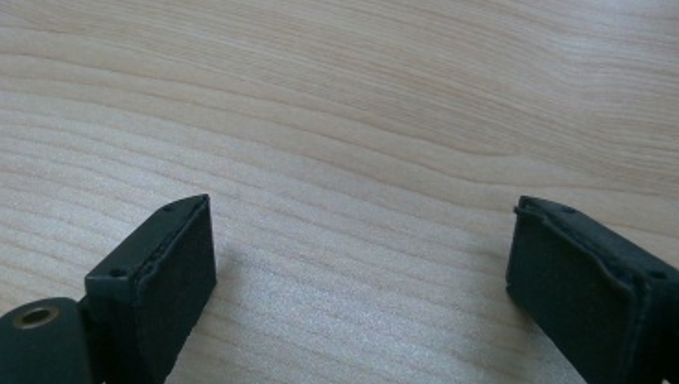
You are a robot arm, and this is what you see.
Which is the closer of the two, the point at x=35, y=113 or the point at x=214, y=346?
point at x=214, y=346

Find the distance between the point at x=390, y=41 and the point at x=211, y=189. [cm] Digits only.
8.4

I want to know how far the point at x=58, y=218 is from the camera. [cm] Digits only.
11.0

